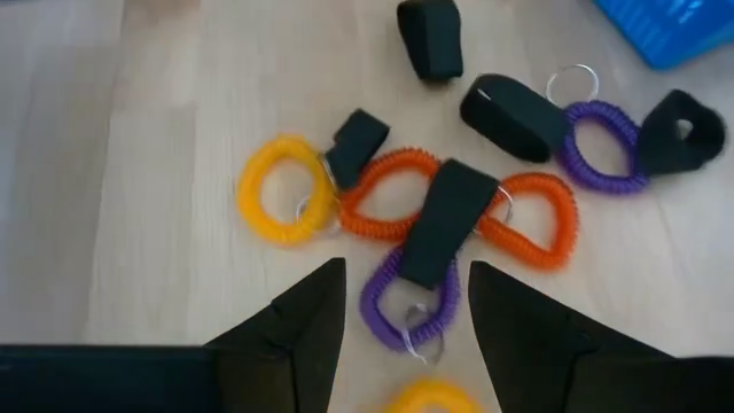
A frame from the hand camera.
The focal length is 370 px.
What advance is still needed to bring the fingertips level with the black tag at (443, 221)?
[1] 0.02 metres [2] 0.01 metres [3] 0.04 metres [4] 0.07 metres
[4]
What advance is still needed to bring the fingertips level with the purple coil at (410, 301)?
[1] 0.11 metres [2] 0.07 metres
[2]
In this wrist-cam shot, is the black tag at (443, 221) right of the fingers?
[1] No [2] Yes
[2]
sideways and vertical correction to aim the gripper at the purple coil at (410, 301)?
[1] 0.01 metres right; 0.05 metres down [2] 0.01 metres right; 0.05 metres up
[1]
